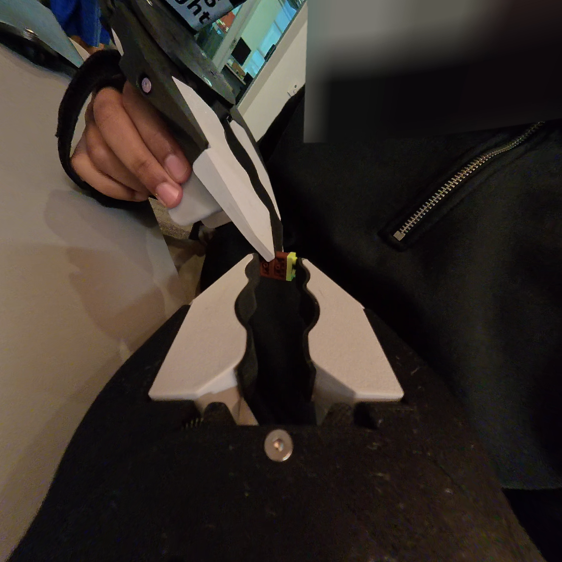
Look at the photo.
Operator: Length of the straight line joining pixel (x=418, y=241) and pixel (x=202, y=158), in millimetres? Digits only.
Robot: 141
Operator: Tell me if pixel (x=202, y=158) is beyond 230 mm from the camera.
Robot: nope
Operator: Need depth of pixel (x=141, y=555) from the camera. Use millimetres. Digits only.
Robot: 37
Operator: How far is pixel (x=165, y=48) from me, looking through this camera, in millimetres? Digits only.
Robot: 120
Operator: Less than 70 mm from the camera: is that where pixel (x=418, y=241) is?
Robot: nope
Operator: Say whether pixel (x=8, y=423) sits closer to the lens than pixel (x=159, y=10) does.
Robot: yep
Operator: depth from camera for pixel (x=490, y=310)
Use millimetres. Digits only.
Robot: 143
